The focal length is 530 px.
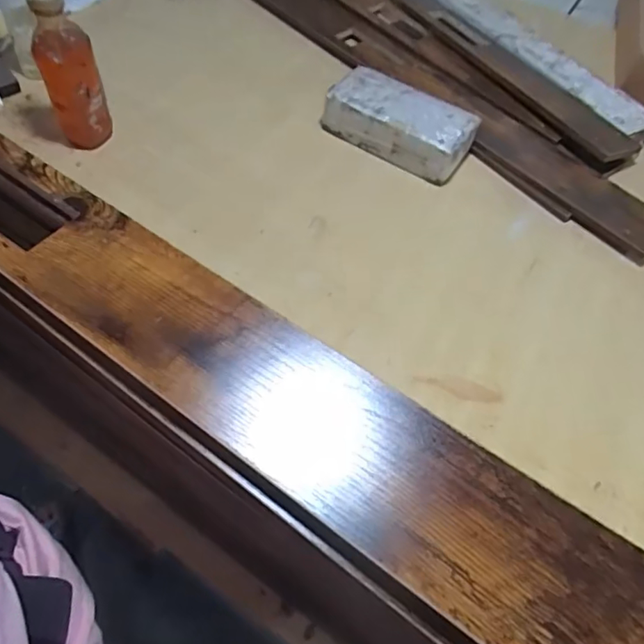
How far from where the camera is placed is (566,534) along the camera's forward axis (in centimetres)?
28.6

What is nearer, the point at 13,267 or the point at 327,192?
the point at 13,267

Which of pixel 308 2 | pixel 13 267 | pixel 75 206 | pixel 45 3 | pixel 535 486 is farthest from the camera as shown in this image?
pixel 308 2

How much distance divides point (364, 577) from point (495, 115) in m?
0.722

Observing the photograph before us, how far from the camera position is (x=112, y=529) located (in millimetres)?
1117

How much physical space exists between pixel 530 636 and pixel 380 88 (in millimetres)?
684

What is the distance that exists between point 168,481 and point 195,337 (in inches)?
8.15

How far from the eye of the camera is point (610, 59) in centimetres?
104.2

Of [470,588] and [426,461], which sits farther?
[426,461]

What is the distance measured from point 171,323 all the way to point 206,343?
0.026 metres

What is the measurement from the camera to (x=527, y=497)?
294 millimetres

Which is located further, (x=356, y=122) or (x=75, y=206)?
(x=356, y=122)

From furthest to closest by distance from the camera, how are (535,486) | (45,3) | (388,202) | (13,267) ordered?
(388,202) > (45,3) > (13,267) > (535,486)

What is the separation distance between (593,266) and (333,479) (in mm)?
544

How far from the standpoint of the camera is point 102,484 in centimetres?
49.4

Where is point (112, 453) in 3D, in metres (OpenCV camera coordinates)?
(-0.194, 0.119, 0.488)

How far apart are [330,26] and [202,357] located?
0.815 m

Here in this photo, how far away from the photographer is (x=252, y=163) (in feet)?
2.548

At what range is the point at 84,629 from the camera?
0.395m

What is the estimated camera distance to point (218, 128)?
77.1cm

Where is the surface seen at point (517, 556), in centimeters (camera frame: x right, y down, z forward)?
(9.4, 11.3, 27.8)

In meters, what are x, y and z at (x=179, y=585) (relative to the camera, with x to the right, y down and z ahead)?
(-0.303, 0.547, 1.147)

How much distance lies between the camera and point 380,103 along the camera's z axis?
2.407ft
